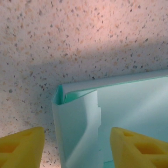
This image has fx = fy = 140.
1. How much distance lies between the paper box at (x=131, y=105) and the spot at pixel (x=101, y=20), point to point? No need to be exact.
approximately 4 inches
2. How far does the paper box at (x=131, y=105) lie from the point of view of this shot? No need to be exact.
approximately 6 inches
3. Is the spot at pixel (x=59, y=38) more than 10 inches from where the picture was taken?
no
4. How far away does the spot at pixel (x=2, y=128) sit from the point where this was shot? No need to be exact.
approximately 5 inches
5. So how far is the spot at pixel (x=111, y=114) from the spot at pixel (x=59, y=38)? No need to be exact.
approximately 4 inches
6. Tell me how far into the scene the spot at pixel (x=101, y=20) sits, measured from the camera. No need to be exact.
approximately 5 inches
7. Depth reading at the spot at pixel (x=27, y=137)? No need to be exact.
approximately 3 inches
